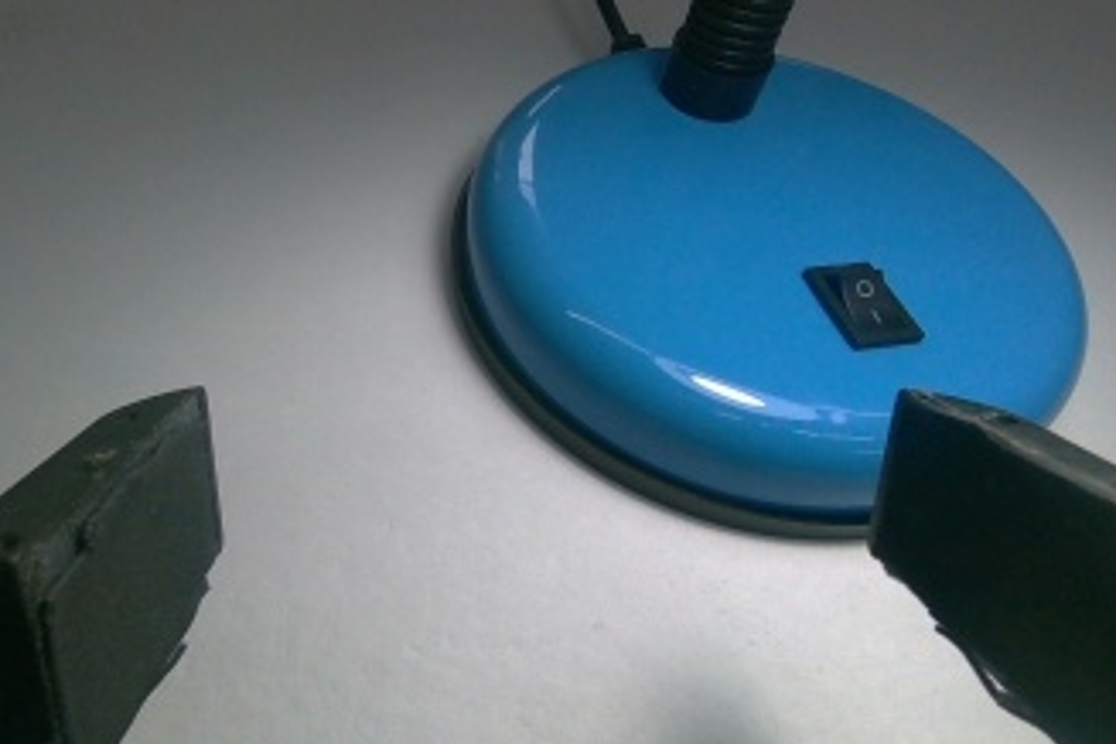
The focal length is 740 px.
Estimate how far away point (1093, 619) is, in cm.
6.6
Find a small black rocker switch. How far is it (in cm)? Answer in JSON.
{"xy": [858, 305], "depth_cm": 14.2}
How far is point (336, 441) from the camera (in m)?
0.145
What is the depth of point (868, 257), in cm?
15.3
